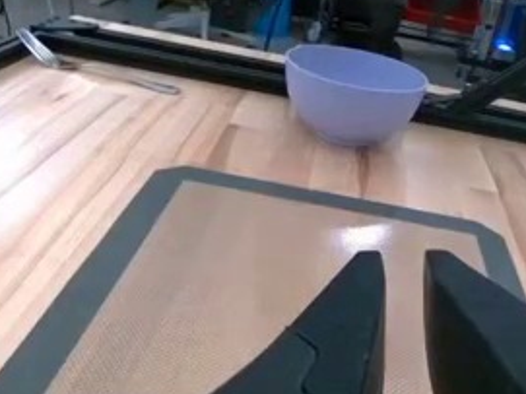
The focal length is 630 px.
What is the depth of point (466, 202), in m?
0.58
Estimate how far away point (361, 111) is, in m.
0.61
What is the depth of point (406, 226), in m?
0.52
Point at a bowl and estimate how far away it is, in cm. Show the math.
Position in the image: (356, 90)
Edge pixels: (287, 85), (416, 111)
Size in the image = √((416 − 287)² + (111 − 85)²) = 132 px
Real size ≈ 13.3 cm
Distance from the camera = focal length × real size ÷ size in the image = 630 × 13.3 ÷ 132 = 63.5 cm
